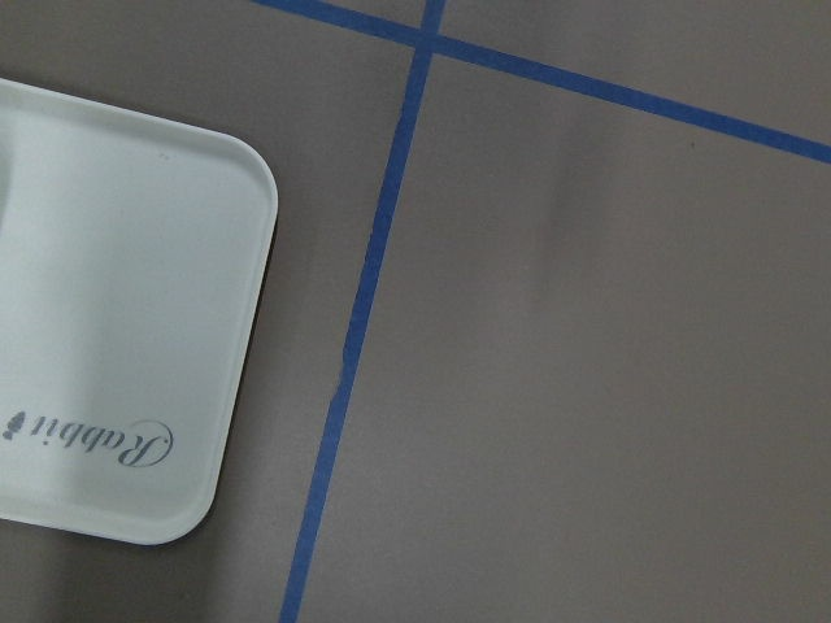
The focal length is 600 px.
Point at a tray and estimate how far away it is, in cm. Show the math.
Pixel: (118, 299)
Endpoints: (67, 529), (145, 115)
Span in the image = √((145 − 67)² + (529 − 115)²) = 421 px
Real span ≈ 23.0 cm
Distance from the camera = focal length × real span / span in the image = 600 × 23.0 / 421 = 32.8 cm
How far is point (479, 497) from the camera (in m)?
0.35
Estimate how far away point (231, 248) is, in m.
0.33
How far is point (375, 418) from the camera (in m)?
0.34
